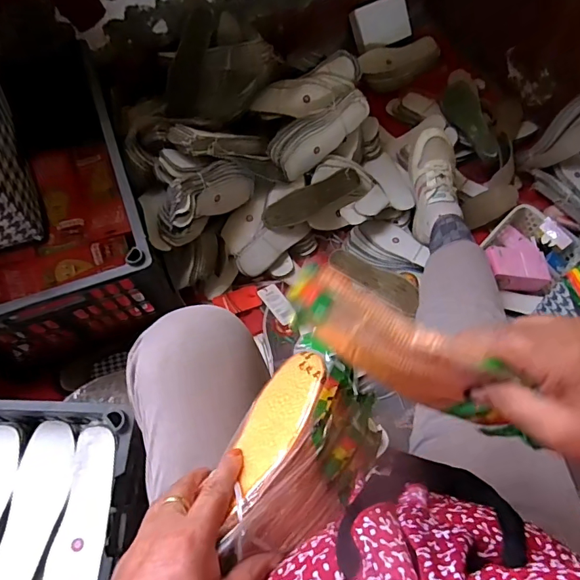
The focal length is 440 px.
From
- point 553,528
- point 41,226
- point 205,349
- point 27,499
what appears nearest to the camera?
point 205,349

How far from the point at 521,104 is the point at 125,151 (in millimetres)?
976

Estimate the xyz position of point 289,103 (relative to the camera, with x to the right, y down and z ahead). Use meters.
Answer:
(0.003, -0.404, 0.981)

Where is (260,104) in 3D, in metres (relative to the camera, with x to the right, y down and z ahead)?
(-0.061, -0.409, 1.004)

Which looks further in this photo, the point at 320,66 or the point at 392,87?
the point at 392,87

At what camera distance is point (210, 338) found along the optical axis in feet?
1.34

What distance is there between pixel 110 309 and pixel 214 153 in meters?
0.35

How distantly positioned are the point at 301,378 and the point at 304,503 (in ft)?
0.32

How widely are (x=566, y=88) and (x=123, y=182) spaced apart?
100.3 cm

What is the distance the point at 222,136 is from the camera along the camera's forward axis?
34.69 inches

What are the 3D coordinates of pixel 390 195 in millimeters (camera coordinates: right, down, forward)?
(225, -208, 967)

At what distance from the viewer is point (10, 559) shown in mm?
545

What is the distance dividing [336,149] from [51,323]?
2.153 feet

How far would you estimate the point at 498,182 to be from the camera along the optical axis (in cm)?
92.3

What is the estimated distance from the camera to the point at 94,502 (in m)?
0.54

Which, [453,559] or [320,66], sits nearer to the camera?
[453,559]

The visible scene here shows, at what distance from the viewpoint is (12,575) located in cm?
53.5

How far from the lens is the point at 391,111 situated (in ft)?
3.74

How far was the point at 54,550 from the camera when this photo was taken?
20.90 inches

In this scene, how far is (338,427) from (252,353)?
13.8 cm

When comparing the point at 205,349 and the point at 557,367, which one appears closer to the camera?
the point at 557,367

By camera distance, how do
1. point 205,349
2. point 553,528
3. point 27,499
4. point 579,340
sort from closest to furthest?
point 579,340 < point 205,349 < point 553,528 < point 27,499

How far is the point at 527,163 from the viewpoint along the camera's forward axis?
3.301 ft
